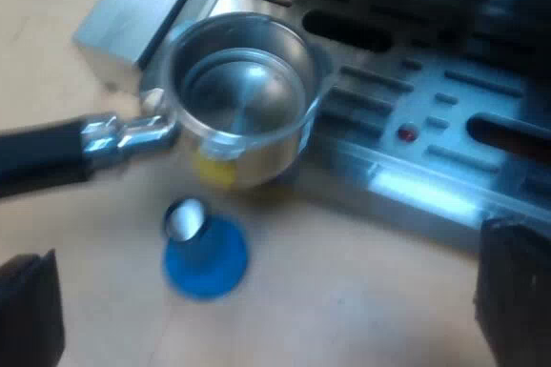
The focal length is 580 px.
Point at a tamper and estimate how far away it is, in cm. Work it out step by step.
Location: (206, 254)
Edges: (164, 249), (247, 249)
Size in the image = 247 - 164 = 83 px
Actual size ≈ 4.9 cm
Depth = focal length * actual size / size in the image = 580 * 4.9 / 83 = 34.2 cm
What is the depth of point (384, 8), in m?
0.35
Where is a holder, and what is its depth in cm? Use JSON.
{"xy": [244, 100], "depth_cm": 23.3}
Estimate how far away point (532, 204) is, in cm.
29.0
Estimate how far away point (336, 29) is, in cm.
35.7
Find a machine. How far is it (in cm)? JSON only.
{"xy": [418, 100], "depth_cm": 32.4}
